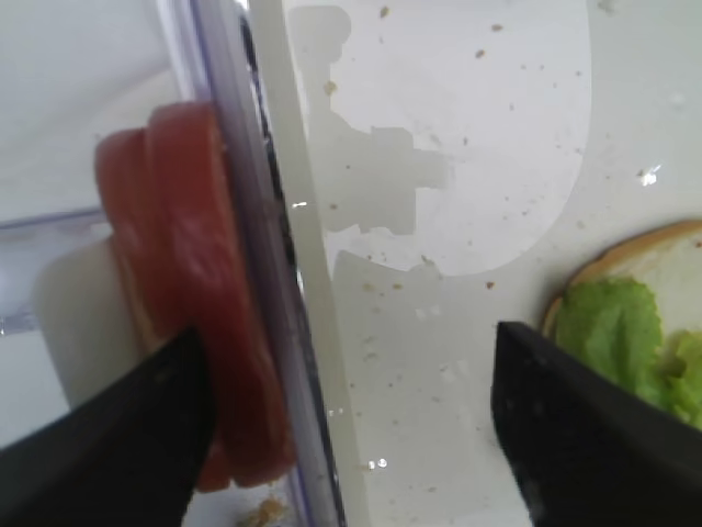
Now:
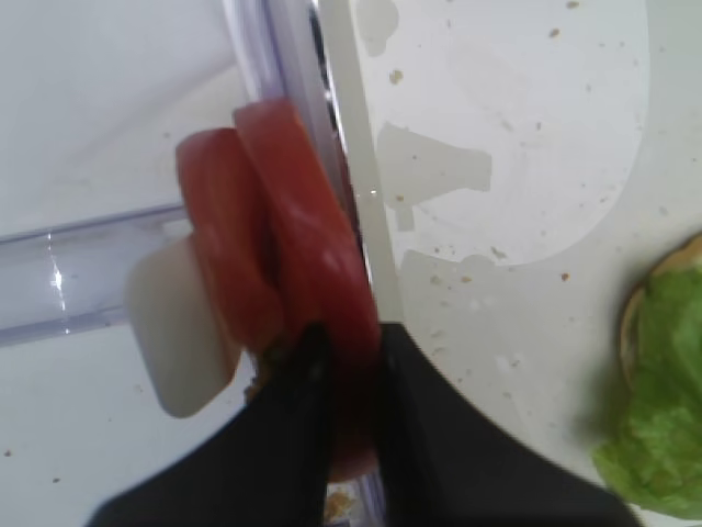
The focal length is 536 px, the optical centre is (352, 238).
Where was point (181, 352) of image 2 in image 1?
[99, 356]
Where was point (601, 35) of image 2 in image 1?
[523, 58]
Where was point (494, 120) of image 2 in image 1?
[424, 133]
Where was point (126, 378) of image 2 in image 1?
[50, 384]
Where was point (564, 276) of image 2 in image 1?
[489, 284]
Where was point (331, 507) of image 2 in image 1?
[264, 514]
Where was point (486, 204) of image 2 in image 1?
[416, 214]
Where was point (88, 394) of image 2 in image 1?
[9, 401]
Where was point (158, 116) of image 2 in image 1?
[88, 117]
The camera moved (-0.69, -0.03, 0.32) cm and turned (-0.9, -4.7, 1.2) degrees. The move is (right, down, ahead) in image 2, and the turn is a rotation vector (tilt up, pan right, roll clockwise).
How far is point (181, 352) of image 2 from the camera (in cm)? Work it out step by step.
Same point in image 1: (99, 356)
Lens distortion: small
With the camera's turn undone = (99, 356) rotated by (0.9, 4.7, -1.2) degrees = (154, 348)
Parallax in x = 154 - 181 = -27 px
Pixels from centre = 154 - 352 = -198 px
Depth = (focal length * move right - pixels from centre * move ahead) / parallax = (536 * (-0.69) - (-198) * 0.32) / (-27) = (-369.84 - (-63.36)) / (-27) = -306.48 / (-27) = 11.4 cm
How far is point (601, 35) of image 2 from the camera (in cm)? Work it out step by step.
Same point in image 1: (523, 58)
Lens distortion: small
With the camera's turn undone = (523, 58) rotated by (0.9, 4.7, -1.2) degrees = (570, 39)
Parallax in x = 570 - 601 = -31 px
Pixels from centre = 570 - 352 = 218 px
Depth = (focal length * move right - pixels from centre * move ahead) / parallax = (536 * (-0.69) - 218 * 0.32) / (-31) = (-369.84 - 69.76) / (-31) = -439.6 / (-31) = 14.2 cm
